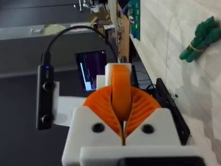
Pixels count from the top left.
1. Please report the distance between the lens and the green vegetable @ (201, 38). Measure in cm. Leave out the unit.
25.9
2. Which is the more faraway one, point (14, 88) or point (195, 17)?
point (14, 88)
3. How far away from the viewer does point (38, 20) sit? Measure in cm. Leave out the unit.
426.6
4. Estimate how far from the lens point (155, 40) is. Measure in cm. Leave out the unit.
52.7
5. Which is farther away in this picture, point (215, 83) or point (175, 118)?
point (175, 118)
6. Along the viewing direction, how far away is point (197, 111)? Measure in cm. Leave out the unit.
33.1
